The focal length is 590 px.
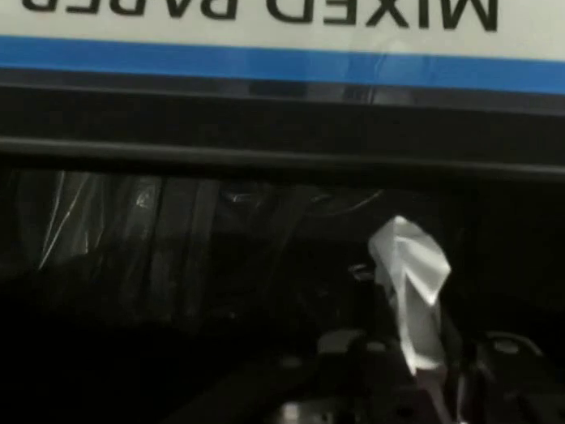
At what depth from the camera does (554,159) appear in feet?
0.54

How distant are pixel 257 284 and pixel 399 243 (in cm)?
38.1

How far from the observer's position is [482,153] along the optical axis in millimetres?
165

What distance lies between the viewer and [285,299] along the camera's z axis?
0.53m

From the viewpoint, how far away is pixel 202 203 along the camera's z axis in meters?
0.56

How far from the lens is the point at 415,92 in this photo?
6.80 inches

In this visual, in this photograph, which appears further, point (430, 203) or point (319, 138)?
point (430, 203)

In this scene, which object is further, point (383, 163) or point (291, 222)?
point (291, 222)

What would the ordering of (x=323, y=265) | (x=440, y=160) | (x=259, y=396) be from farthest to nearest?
(x=323, y=265) → (x=440, y=160) → (x=259, y=396)

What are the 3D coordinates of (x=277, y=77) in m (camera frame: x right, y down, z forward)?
(-0.001, -0.039, 0.176)

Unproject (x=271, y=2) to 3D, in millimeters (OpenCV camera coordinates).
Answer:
(-3, -64, 186)

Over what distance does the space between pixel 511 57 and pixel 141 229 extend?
412 millimetres

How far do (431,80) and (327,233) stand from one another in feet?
1.25

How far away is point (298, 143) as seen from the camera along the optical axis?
0.17 metres

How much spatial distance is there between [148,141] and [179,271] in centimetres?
38.1

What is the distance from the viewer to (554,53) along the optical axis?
0.577ft

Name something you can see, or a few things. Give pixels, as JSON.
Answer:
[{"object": "clear plastic liner", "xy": [166, 221]}]

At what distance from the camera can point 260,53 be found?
0.18 m
